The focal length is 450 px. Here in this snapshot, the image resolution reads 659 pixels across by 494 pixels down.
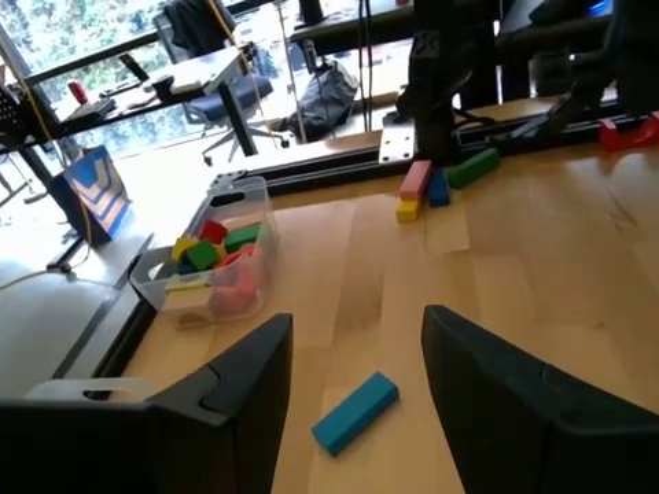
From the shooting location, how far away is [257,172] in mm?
768

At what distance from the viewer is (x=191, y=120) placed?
10.171 ft

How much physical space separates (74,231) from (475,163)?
118.42 inches

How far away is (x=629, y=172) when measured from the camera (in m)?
0.527

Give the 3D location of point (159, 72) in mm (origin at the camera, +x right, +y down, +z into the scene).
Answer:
(-879, -906, 2242)

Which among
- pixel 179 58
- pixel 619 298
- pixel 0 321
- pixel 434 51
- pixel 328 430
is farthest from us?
pixel 179 58

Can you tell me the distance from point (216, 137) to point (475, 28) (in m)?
2.974

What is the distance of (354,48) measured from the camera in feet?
3.136

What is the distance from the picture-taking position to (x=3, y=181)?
346.1cm

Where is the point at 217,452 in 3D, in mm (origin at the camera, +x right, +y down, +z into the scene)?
(-12, 22, 47)

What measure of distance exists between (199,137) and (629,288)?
3.528 metres

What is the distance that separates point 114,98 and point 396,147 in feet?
6.515

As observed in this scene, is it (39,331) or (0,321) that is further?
(0,321)

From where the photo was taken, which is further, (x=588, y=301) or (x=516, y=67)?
(x=516, y=67)

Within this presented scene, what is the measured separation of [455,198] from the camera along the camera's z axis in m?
0.577

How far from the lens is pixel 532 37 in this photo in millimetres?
805

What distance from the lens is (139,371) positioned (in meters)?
0.477

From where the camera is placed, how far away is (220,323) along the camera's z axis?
0.507 meters

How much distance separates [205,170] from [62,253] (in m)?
1.110

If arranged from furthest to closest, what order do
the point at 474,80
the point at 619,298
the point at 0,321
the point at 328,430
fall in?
the point at 0,321 > the point at 474,80 > the point at 619,298 > the point at 328,430

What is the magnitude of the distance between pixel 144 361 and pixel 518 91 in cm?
83.8

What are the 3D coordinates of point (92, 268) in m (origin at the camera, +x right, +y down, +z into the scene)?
(-1.384, 0.124, 2.495)

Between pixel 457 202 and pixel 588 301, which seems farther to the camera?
pixel 457 202
